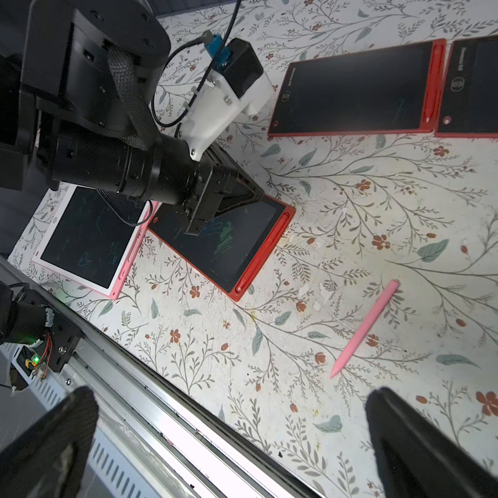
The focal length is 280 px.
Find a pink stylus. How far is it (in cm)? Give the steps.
Position in the image: (393, 284)
Opposite edges: (331, 377), (397, 280)
Apparent size = √((397 - 331)² + (377 - 280)²) = 117 px
Physical size ≈ 12.1 cm
Distance from the camera = focal length · physical size / apparent size = 280 · 12.1 / 117 = 29.0 cm
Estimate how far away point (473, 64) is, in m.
0.342
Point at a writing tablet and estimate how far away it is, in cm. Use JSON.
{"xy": [89, 247], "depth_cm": 53.6}
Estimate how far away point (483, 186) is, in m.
0.298
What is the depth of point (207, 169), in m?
0.238
